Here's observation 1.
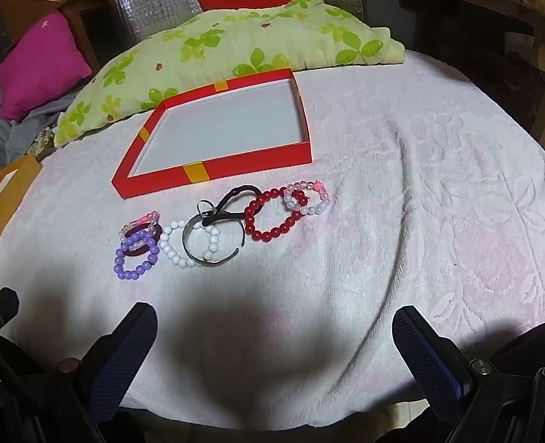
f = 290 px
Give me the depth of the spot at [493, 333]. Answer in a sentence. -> That's 7.3in.
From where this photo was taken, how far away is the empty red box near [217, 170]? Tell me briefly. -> Roughly 12.8in.
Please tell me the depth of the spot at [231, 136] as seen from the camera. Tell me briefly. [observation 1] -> About 15.3in.
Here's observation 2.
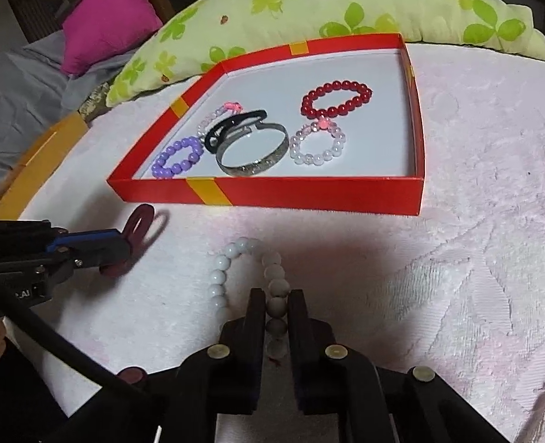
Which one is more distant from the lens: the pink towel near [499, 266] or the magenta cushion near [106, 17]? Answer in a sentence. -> I'd go with the magenta cushion.
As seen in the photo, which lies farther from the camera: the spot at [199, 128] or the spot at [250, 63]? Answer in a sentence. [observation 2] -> It would be the spot at [250, 63].
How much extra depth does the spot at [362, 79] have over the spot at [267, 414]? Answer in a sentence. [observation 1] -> The gap is 10.7in.
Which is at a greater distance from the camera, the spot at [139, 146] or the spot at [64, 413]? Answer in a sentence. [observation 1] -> The spot at [139, 146] is more distant.
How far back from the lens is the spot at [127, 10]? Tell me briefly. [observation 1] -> Estimated at 32.7in.
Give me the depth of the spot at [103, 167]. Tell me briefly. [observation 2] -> 13.6in, roughly.
